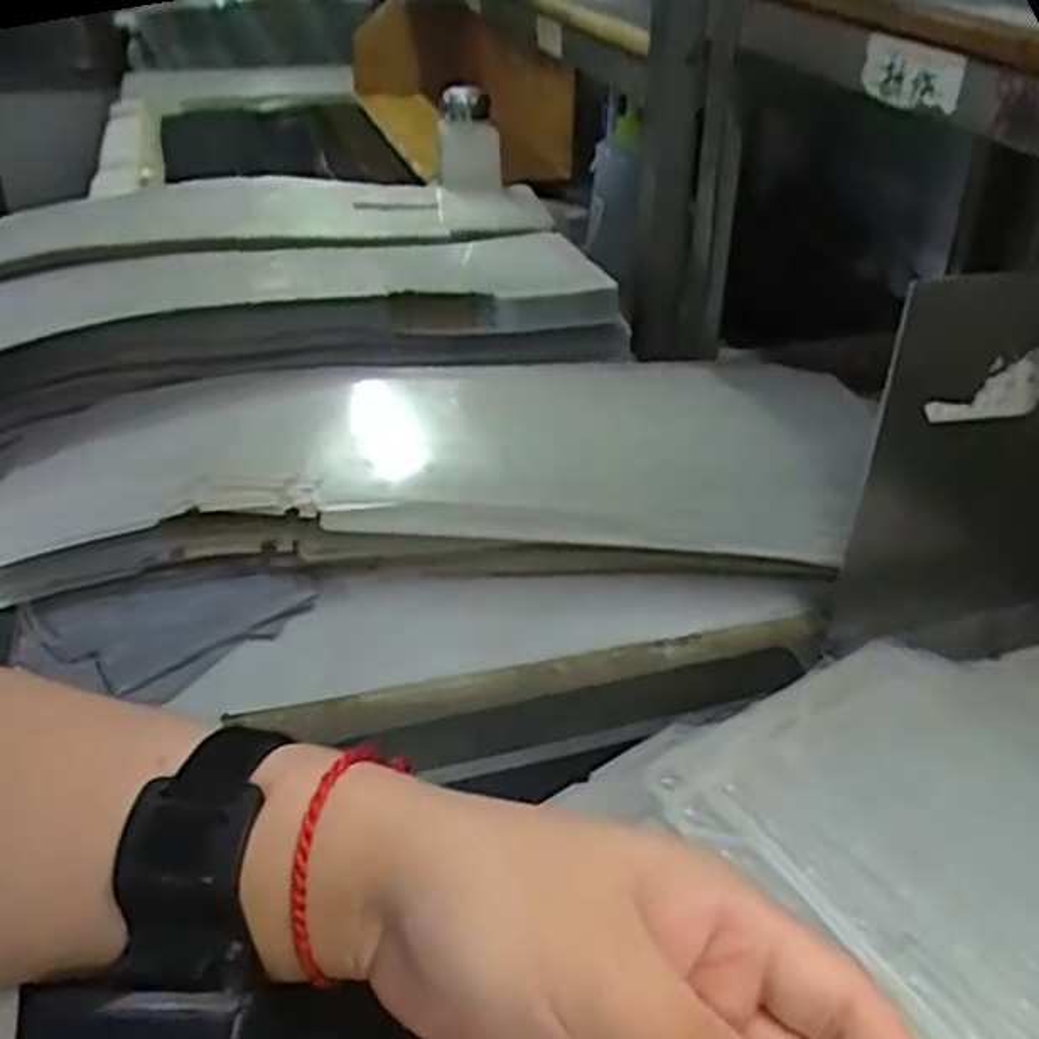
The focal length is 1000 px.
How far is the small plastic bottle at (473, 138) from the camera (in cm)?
81.6
